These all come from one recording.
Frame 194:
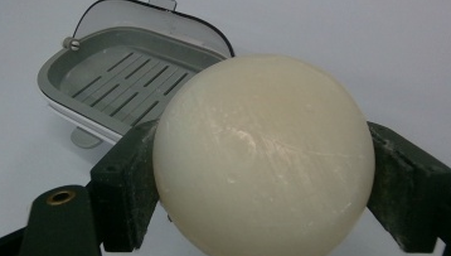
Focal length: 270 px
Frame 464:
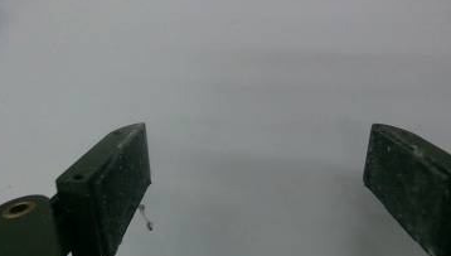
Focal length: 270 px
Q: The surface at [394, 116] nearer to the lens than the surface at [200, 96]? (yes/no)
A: yes
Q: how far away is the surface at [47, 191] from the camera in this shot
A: 0.133 metres
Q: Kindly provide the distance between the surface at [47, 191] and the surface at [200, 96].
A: 0.086 metres
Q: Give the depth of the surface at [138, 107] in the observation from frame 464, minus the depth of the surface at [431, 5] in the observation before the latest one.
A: -0.068 metres
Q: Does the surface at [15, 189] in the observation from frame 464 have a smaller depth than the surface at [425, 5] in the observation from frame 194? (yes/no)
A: yes
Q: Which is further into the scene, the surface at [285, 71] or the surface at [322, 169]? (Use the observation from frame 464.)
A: the surface at [285, 71]
